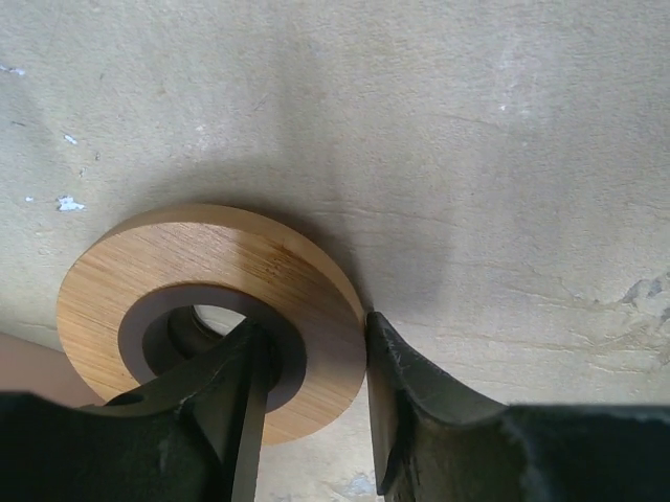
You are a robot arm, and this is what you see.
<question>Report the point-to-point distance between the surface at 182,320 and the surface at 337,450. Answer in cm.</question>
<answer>about 10.7 cm</answer>
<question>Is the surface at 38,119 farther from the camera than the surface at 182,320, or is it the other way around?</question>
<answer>the surface at 182,320</answer>
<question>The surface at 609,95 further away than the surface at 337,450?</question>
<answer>no</answer>
